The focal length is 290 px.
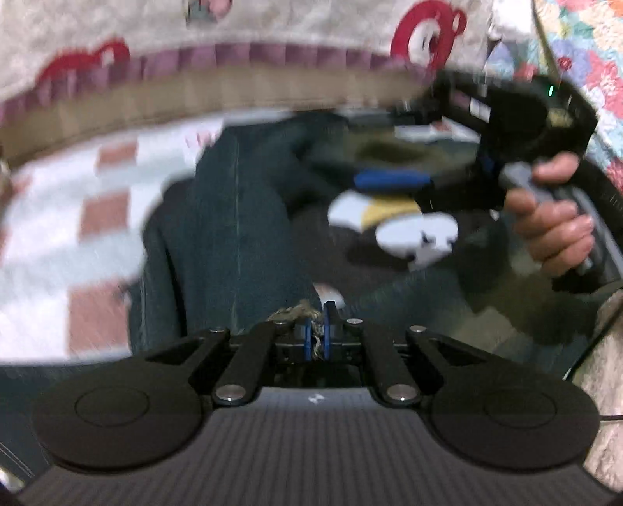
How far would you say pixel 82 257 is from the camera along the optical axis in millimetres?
236

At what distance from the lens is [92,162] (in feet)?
1.116

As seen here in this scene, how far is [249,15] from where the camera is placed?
14.24 inches

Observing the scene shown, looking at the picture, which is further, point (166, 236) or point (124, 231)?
point (124, 231)

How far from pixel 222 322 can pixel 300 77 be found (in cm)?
47.6

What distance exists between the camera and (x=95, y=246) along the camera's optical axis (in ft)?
0.817

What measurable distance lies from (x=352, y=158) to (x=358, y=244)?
0.346ft

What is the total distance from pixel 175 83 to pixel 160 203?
26.3 cm

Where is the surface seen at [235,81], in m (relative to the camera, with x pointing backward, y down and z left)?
(-0.446, -0.284, 0.138)

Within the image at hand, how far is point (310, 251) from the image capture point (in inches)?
11.06

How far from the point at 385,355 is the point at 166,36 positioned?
20.11 inches

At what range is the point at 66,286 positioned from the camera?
0.691ft

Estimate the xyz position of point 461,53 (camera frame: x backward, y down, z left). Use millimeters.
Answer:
(-522, -448, -351)

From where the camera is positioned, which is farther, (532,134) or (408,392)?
(532,134)

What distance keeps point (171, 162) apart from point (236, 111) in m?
0.182

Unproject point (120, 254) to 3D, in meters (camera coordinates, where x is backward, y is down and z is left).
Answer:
(-0.249, 0.013, 0.197)

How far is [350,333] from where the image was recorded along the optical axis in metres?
0.097

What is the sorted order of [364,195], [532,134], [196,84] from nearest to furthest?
[532,134] < [364,195] < [196,84]

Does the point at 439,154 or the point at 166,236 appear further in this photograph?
the point at 439,154

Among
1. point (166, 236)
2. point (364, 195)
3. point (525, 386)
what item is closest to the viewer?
point (525, 386)

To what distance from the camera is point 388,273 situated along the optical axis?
0.918ft

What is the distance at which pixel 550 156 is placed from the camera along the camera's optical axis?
0.153 m

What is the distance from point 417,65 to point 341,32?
181mm
